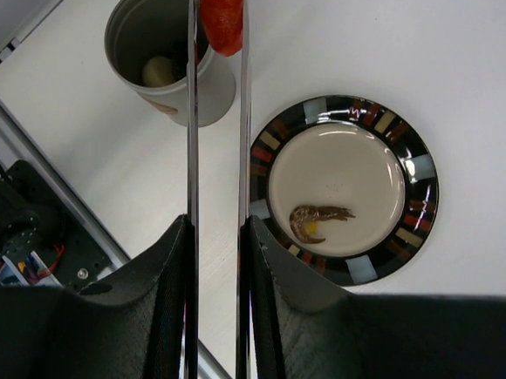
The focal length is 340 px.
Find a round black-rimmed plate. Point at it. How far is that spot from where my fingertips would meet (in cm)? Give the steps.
Where the fingertips would meet: at (218, 219), depth ≈ 14.9 cm
Round black-rimmed plate: at (307, 137), depth ≈ 41.9 cm
Ahead = object depth - fingertip depth = 41.9 - 14.9 = 27.0 cm
Right of the fingertips ≈ 10.3 cm
Down from the fingertips ≈ -6.4 cm
Total distance = √(ahead² + right² + down²) = √(27.0² + 10.3² + (-6.4)²) = 29.6 cm
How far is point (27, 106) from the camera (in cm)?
49.3
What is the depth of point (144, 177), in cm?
45.8
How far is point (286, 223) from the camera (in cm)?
41.4
